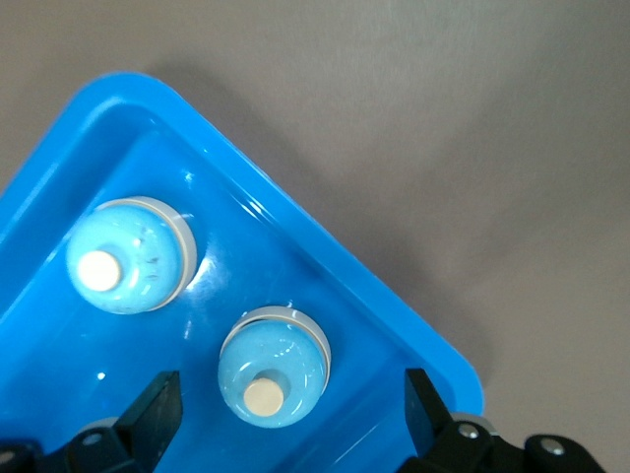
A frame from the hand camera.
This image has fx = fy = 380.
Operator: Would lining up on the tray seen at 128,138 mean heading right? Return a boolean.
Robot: false
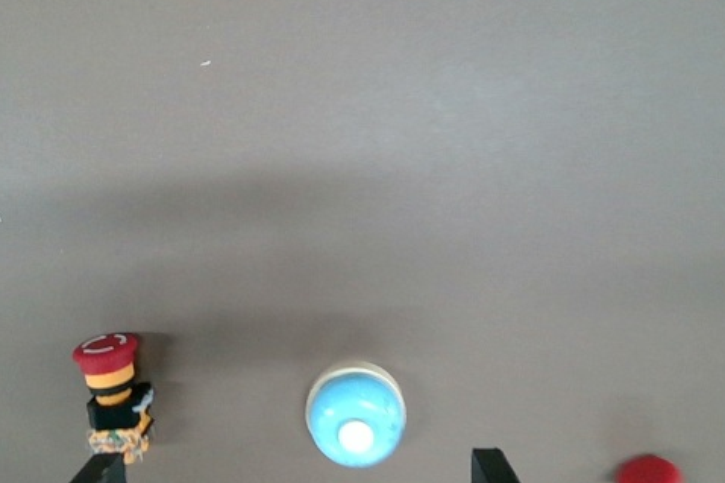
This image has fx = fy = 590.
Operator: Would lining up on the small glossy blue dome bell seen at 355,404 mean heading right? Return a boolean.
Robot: true
